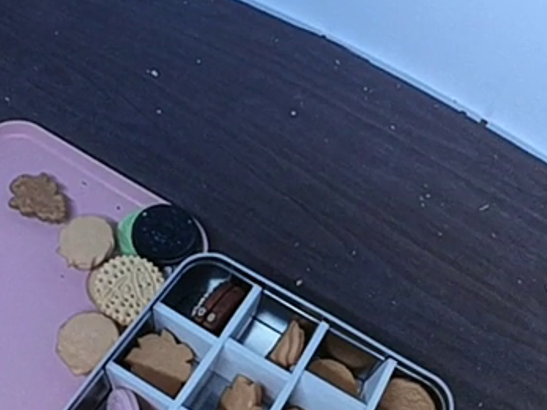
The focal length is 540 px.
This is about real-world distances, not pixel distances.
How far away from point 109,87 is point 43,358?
0.870 feet

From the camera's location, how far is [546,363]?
37.3 cm

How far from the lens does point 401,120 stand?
0.515 meters

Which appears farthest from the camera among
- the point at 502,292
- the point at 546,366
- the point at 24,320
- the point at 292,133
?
the point at 292,133

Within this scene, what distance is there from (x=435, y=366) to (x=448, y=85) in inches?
13.29

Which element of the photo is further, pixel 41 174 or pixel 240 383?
pixel 41 174

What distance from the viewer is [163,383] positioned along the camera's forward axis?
0.281 metres

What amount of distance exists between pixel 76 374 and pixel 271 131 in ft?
0.883

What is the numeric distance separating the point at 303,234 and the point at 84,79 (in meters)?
0.254

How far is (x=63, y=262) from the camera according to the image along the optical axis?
35.0cm

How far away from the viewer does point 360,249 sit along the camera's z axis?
40.8 cm

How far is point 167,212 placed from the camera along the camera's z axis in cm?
37.0

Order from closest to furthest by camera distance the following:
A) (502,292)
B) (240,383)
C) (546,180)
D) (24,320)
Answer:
(240,383) < (24,320) < (502,292) < (546,180)

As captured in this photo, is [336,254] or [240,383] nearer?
[240,383]

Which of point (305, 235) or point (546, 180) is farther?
point (546, 180)

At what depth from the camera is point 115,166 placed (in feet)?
1.366

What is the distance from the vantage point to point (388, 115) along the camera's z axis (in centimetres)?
51.5

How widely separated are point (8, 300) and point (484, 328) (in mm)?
347

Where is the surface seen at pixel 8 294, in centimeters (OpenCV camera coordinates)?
(-17.8, 6.0, 32.8)

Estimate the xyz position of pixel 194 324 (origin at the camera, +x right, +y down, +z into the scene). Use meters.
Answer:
(-0.045, 0.068, 0.299)

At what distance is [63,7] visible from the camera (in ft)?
1.790

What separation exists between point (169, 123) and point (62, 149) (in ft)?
0.318

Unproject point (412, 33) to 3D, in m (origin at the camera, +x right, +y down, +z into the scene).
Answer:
(0.154, -0.187, 0.556)
